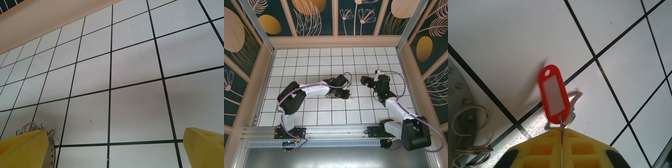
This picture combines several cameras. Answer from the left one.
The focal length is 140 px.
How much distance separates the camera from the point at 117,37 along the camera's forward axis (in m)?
0.34

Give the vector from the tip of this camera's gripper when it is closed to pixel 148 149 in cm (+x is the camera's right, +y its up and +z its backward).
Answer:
(5.0, -5.6, -10.0)

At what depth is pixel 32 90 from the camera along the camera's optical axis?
0.38 meters

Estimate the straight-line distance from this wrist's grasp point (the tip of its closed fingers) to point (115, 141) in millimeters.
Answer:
137

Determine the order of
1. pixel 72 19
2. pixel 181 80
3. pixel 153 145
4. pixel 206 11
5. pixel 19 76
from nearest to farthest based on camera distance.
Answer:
pixel 153 145 < pixel 181 80 < pixel 206 11 < pixel 19 76 < pixel 72 19

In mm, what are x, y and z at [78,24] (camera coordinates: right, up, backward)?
(-111, 201, -455)

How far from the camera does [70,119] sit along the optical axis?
0.912 feet

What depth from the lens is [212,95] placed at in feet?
0.63

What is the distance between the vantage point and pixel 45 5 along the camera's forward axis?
0.46 metres

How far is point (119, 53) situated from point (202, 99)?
185mm

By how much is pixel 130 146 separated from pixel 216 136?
0.15 m

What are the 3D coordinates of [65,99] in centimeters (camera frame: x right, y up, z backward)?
(-10.6, -3.3, -31.1)

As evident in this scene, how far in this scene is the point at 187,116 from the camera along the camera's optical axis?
193 millimetres

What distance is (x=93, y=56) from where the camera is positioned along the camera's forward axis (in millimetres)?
342

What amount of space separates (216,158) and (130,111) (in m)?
0.17

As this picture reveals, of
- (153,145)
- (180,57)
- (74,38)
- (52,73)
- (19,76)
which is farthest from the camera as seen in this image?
(19,76)

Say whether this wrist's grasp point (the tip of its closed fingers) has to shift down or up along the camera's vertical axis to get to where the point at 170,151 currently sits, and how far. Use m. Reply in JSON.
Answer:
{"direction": "down", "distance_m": 0.054}

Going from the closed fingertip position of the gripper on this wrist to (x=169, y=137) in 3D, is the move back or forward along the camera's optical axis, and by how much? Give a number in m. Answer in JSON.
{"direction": "forward", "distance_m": 0.097}

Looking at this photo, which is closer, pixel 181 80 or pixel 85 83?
pixel 181 80

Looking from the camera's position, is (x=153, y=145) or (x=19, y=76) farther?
(x=19, y=76)

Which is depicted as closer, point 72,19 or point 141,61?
point 141,61

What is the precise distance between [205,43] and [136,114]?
17.0cm

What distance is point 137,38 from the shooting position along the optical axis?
1.011 feet

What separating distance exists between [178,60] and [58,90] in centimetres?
27.0

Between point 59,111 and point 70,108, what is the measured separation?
3.0cm

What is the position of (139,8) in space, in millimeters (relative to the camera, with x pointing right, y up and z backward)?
(73, 202, -358)

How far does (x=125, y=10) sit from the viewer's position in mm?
380
